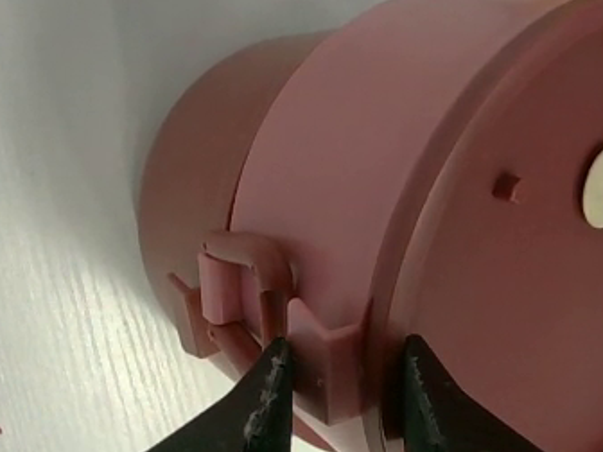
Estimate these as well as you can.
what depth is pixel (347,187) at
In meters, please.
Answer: About 0.141 m
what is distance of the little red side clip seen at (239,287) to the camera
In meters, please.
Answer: About 0.161 m
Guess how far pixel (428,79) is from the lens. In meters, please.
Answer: About 0.138 m
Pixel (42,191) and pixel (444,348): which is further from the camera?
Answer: Pixel (42,191)
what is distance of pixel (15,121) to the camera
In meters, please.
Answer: About 0.253 m
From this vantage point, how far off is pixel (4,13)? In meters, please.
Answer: About 0.246 m
